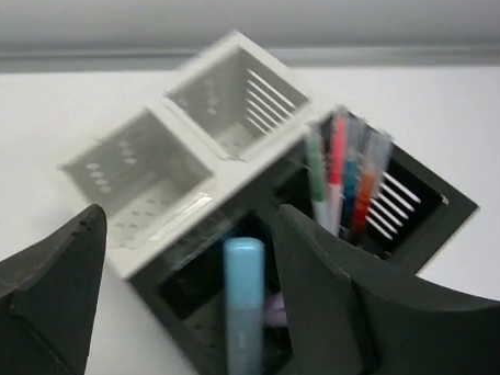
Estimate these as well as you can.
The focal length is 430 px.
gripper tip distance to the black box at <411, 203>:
20cm
